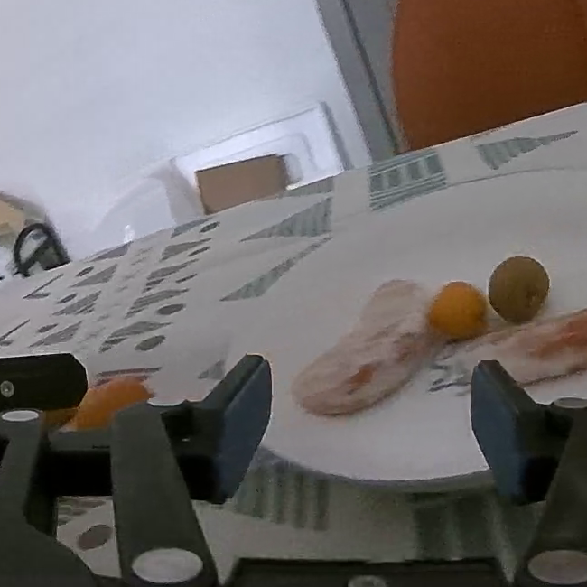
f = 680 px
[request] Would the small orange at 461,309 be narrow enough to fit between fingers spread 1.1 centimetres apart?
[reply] no
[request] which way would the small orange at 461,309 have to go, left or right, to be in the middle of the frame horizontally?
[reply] left
